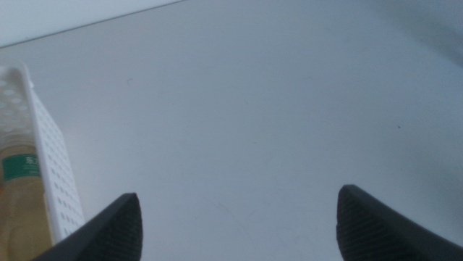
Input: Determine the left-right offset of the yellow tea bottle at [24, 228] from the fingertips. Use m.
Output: Maybe 0.191 m to the left.
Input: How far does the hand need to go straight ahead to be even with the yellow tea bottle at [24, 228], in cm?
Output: About 14.6 cm along the axis.
